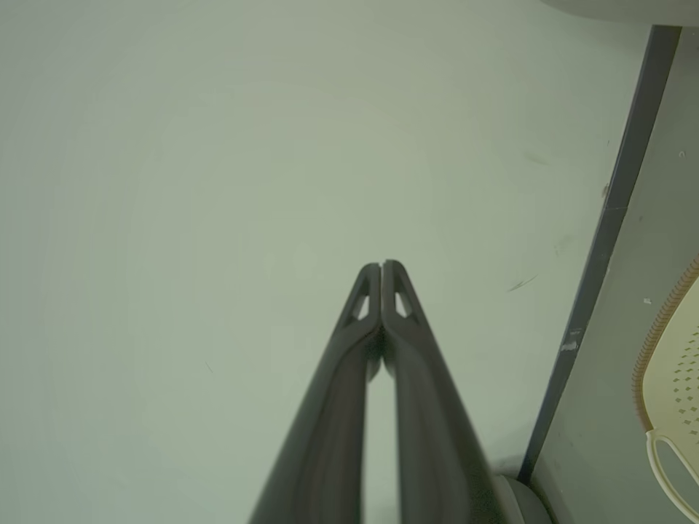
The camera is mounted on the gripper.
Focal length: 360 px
Input: Give the depth of the surface at x=541, y=191 relative to the camera. Measure in cm.
Output: 56.5 cm
Input: need distance the surface at x=541, y=191 to the surface at x=102, y=278
Measure in cm.
Output: 73.5 cm
Input: So how far away from us is the surface at x=602, y=397 in this picture? Measure in cm.
Output: 72.3 cm
Input: delta depth the surface at x=151, y=290 vs the surface at x=182, y=43? Measure in cm.
Output: 21.7 cm
